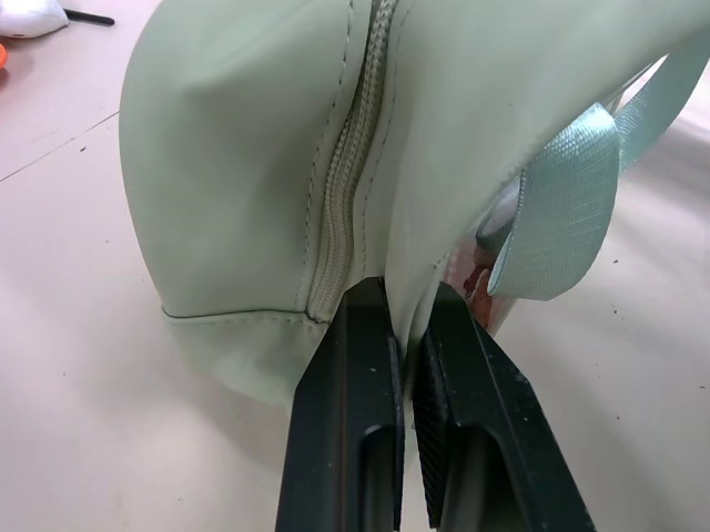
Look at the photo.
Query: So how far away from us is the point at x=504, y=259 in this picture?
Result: Estimated at 8.9 centimetres.
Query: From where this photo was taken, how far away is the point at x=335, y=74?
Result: Roughly 8.1 centimetres.
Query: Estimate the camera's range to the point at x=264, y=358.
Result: Maybe 13.0 centimetres.
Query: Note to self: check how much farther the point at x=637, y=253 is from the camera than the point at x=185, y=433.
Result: Estimated 7.5 centimetres.
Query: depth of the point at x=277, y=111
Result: Looks like 8.3 centimetres.
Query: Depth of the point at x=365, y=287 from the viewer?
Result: Its depth is about 7.8 centimetres.
